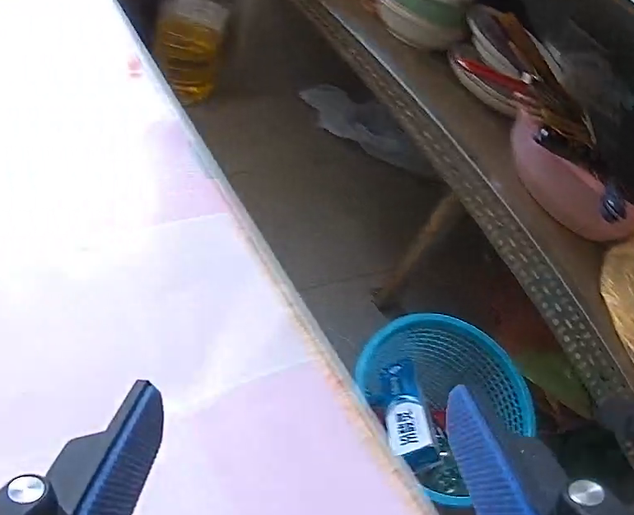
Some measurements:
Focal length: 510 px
Between the spot at pixel [531, 98] and the spot at pixel [249, 119], the lens is nearest to the spot at pixel [531, 98].
The camera is separated from the spot at pixel [419, 4] by 72cm.
The distance between the lens and the spot at pixel [502, 90] is 69cm.
The Euclidean distance from the spot at pixel [333, 186] to the spot at pixel [133, 361] measures 86cm.
From the viewpoint of this photo, the spot at pixel [333, 186] is 105cm away.
The camera sees the spot at pixel [133, 361] at a depth of 21cm.
